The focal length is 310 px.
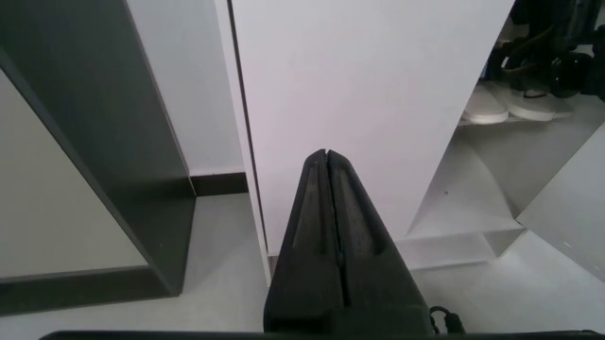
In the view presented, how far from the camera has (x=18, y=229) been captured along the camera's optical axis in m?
0.423

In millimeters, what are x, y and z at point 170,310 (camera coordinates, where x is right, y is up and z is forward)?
(-266, -276, 622)

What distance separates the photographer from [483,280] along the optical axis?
26.57 inches

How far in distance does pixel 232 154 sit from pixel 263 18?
1.667 feet

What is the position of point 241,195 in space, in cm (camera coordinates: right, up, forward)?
(-15.9, -5.5, 82.1)

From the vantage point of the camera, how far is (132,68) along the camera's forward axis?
0.498 metres

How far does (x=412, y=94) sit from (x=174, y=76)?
17.67 inches

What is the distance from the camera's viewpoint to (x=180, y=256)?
657 mm

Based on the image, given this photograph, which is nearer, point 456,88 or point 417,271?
point 456,88

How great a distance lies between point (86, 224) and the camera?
1.429 feet

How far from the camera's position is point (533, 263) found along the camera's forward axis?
2.291ft

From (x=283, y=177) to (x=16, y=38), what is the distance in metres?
0.297

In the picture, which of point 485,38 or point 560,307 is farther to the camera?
point 560,307

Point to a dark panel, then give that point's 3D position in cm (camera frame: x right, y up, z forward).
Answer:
[85, 112], at (-26.1, 7.4, 36.9)

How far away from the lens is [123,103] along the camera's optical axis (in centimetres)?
46.0

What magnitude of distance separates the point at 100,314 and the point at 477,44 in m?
0.773

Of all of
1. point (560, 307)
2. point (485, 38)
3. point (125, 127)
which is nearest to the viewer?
point (485, 38)

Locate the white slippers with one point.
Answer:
(515, 102)

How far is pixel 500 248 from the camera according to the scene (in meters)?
0.660

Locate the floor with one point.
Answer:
[217,235]
